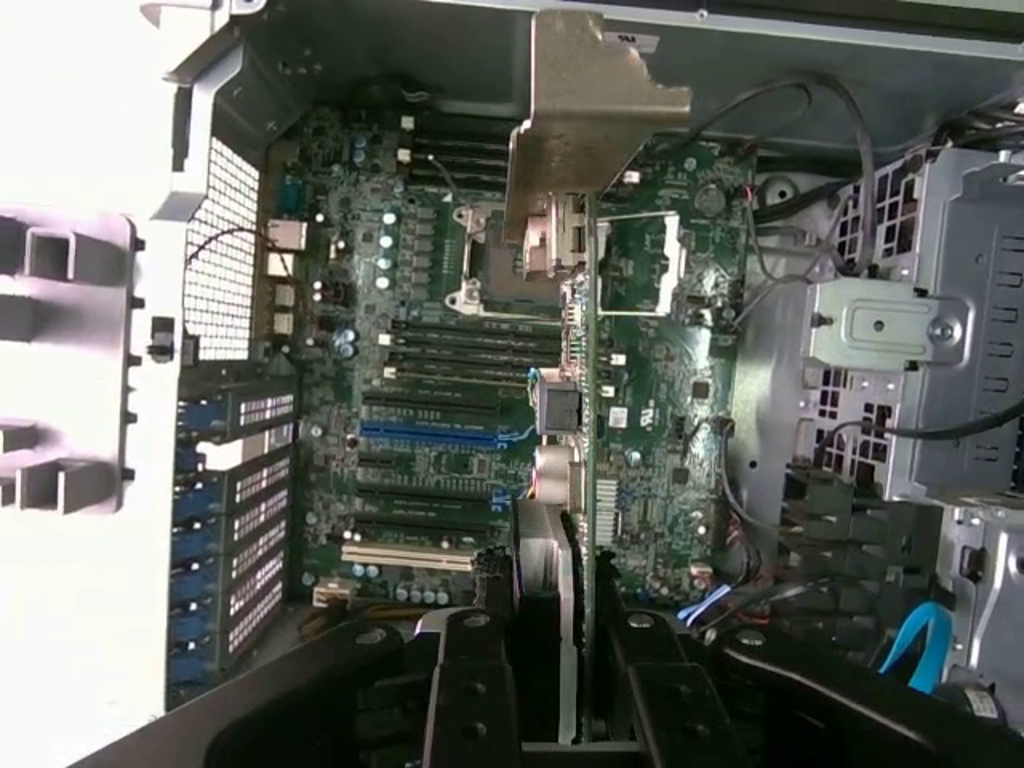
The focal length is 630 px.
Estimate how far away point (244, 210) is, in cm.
35.0
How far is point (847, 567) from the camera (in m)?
0.35
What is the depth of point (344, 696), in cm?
9.3
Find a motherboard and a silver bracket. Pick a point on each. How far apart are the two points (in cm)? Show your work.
Motherboard: at (421, 335), depth ~ 41.0 cm
Silver bracket: at (869, 324), depth ~ 33.7 cm
Difference across the image ~ 25.1 cm
Depth difference = 41.0 - 33.7 = 7.3 cm
Straight-line distance = sqrt(difference across the image**2 + depth difference**2) = sqrt(25.1**2 + 7.3**2) = 26.1 cm
